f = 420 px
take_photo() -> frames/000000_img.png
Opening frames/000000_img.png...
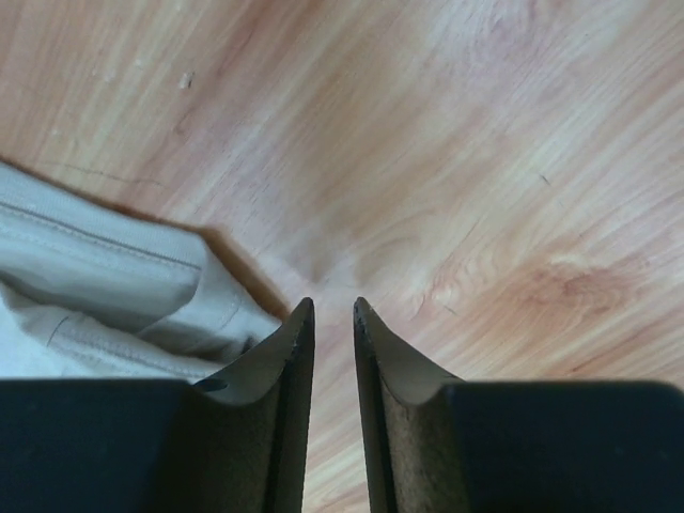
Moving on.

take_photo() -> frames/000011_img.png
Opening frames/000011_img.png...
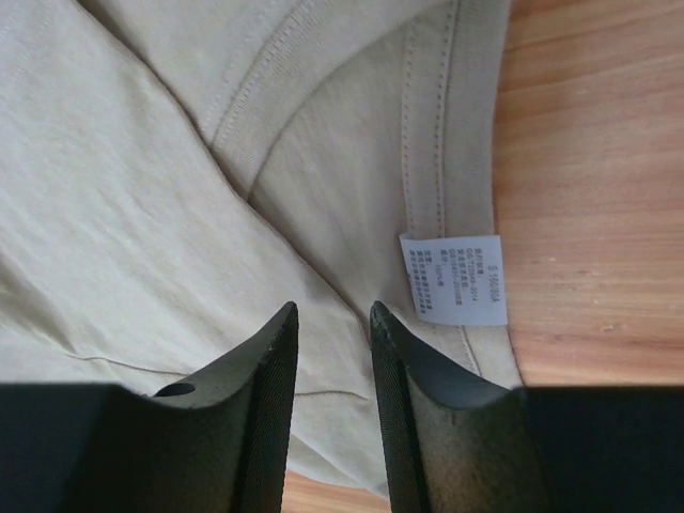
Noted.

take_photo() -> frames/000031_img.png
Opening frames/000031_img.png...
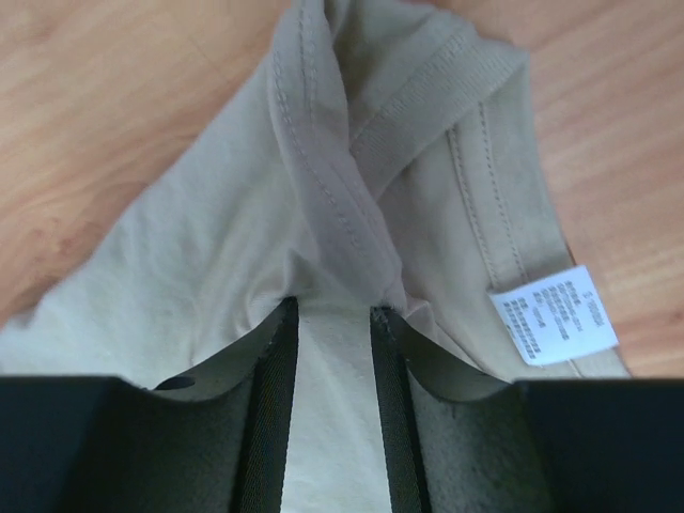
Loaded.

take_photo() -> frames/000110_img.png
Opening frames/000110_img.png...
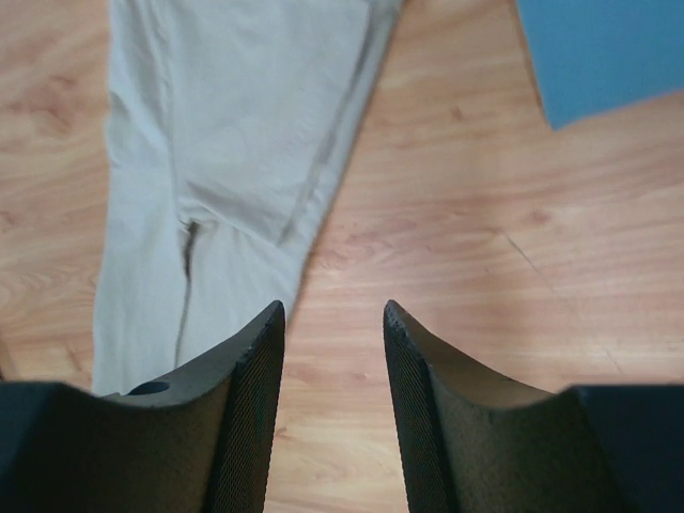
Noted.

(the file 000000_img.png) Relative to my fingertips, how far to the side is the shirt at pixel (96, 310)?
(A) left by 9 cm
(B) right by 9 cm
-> A
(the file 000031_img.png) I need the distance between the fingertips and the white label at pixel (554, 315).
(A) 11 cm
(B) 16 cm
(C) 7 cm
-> C
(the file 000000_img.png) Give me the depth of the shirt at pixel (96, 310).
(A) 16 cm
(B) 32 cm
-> A
